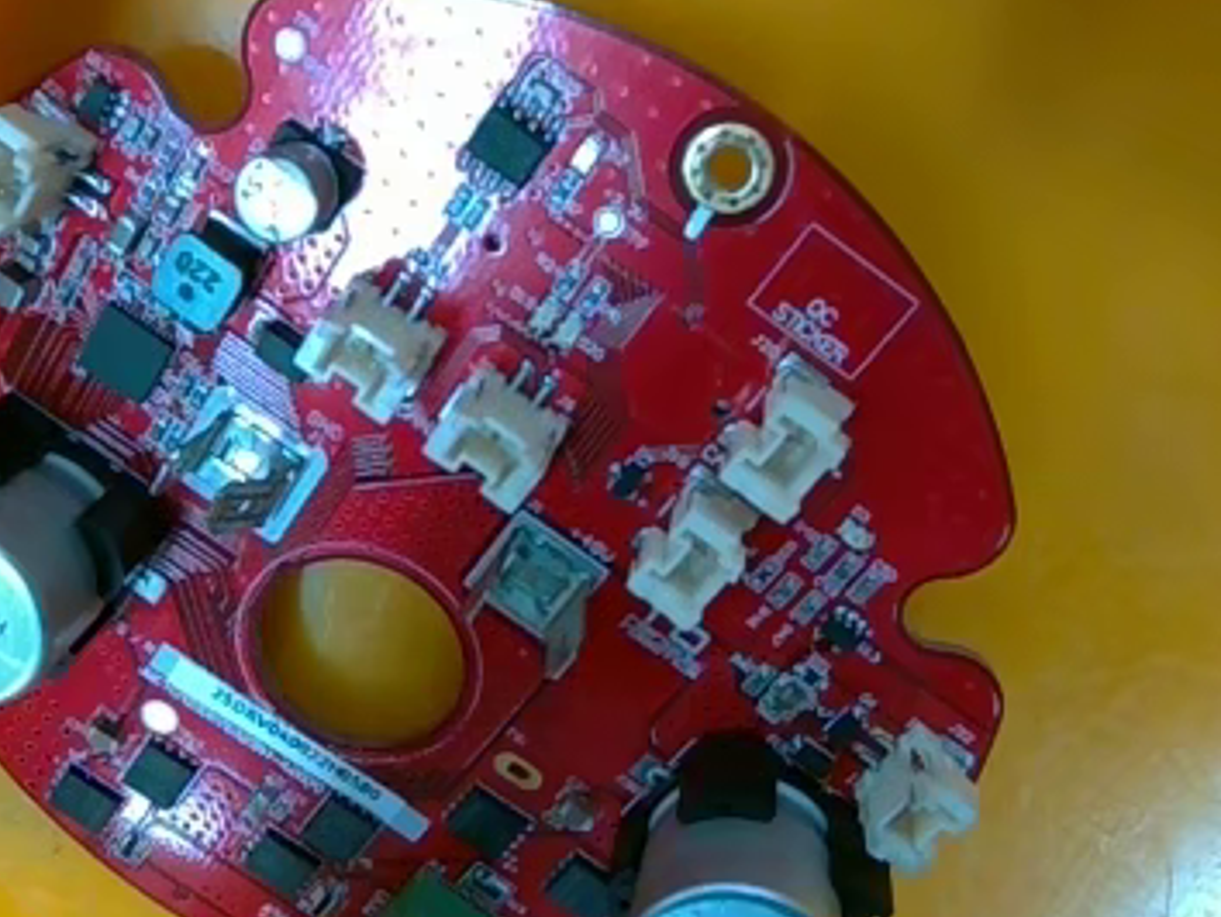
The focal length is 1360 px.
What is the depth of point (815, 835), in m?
0.104
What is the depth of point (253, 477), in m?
0.107
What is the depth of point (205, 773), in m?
0.123
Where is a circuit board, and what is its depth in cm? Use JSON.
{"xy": [605, 263], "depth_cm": 9.6}
